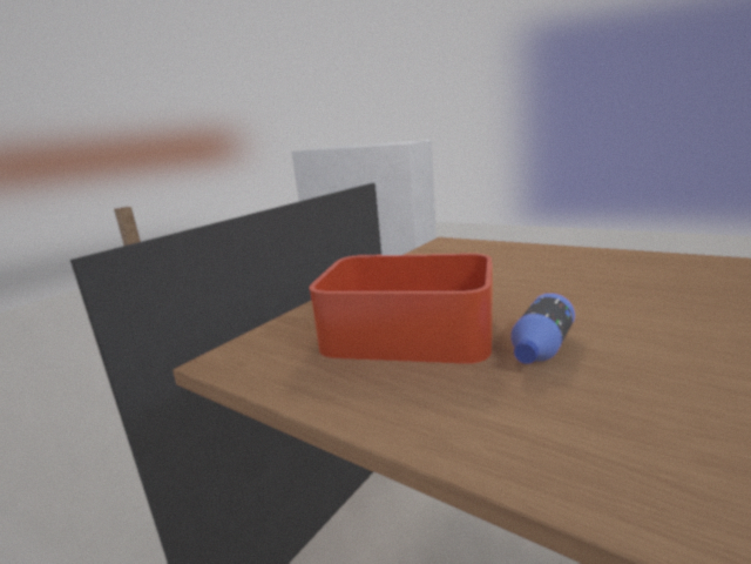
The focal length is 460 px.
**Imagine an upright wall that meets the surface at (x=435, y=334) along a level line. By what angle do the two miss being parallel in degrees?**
0

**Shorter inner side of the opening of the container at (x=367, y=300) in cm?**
18.6

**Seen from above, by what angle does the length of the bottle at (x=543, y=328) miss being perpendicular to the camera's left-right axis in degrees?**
35

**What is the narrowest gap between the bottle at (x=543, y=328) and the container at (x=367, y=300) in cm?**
2.9

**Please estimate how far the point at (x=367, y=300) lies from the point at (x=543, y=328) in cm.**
25.1

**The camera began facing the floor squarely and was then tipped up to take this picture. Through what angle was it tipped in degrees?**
71

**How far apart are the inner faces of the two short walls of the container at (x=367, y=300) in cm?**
26.6

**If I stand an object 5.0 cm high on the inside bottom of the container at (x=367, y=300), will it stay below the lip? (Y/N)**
Y

